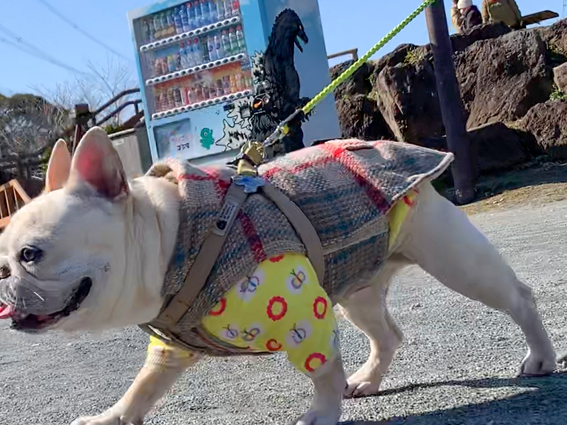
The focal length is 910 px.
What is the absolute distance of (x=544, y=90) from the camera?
13222 millimetres

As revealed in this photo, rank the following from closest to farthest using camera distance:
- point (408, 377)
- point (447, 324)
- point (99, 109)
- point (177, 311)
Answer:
point (177, 311) < point (408, 377) < point (447, 324) < point (99, 109)

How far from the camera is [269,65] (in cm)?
1321

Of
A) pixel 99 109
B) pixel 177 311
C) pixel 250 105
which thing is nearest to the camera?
pixel 177 311

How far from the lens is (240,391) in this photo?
10.1 ft

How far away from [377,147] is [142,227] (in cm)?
80

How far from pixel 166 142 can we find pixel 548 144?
579 cm

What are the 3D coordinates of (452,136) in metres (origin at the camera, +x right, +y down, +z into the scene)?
(2.06, -0.93, 11.33)

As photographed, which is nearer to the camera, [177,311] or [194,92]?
[177,311]

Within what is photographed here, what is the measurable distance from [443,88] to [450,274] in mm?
8898

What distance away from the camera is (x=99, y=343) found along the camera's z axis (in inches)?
176

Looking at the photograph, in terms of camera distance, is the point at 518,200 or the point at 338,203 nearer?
the point at 338,203

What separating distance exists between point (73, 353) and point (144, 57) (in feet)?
36.3

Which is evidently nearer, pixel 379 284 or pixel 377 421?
pixel 377 421

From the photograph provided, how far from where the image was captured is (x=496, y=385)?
2645 millimetres

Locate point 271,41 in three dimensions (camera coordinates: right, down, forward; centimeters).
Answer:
(-19, -247, 1320)

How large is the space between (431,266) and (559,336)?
0.72m

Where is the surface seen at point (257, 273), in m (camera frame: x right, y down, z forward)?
(-0.06, 0.15, 2.24)

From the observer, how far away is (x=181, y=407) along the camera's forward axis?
293 cm

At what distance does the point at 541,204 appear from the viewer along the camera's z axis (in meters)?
10.1

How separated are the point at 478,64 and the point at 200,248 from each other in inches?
478

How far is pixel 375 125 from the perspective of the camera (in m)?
14.3

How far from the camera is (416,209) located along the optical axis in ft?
8.77
